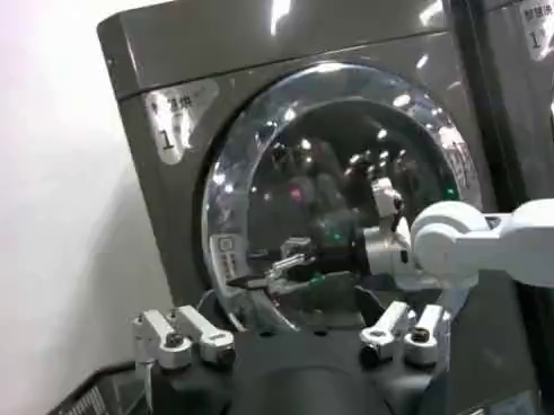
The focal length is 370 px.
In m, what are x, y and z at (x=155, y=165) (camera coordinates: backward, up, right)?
(-0.661, 0.075, -0.217)

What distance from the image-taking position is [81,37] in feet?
5.115

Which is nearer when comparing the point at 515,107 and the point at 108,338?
the point at 515,107

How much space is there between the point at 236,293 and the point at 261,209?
6.19 inches

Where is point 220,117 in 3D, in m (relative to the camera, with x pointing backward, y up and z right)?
(-0.665, 0.160, -0.101)

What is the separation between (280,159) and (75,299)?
4.036 ft

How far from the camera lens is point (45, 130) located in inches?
59.05

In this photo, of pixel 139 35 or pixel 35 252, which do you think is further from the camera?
pixel 35 252

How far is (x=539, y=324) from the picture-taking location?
0.778 m

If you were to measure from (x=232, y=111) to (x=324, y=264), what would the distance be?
319 millimetres

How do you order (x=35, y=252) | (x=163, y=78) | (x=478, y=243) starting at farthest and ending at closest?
(x=35, y=252) → (x=163, y=78) → (x=478, y=243)

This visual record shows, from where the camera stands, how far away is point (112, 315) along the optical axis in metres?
1.512

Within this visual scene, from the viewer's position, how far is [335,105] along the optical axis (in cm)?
70.2

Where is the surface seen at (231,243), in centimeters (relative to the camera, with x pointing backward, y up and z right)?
(-64.8, -6.2, -7.9)

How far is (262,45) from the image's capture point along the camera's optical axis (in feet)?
2.216

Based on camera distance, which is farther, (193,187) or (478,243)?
(193,187)

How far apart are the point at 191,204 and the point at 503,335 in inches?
24.33

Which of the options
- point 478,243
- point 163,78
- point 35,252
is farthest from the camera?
point 35,252

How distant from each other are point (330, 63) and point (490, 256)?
43.5 cm

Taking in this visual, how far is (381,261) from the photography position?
507 millimetres

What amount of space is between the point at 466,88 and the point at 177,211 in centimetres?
64.1

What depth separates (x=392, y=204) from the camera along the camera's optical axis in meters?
0.485

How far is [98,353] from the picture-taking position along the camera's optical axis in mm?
1484
